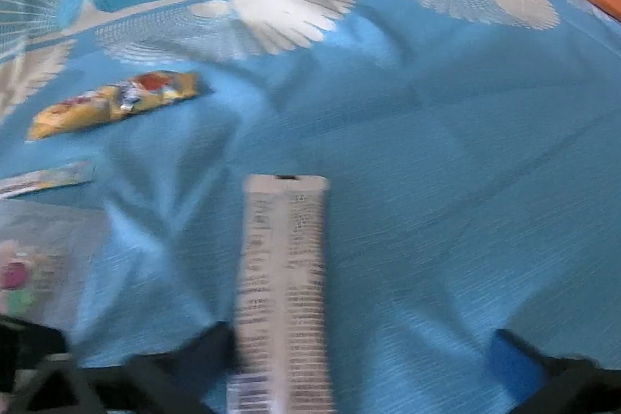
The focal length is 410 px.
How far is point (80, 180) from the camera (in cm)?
19.1
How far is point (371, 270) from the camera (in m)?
0.17
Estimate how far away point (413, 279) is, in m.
0.17
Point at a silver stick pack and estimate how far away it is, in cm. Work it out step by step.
Pixel: (285, 284)
Opposite edges: (235, 313), (323, 313)
Apparent span = 323 − 235 = 88 px
Real span ≈ 3.5 cm
Depth = focal length × real span ÷ apparent span = 410 × 3.5 ÷ 88 = 16.3 cm
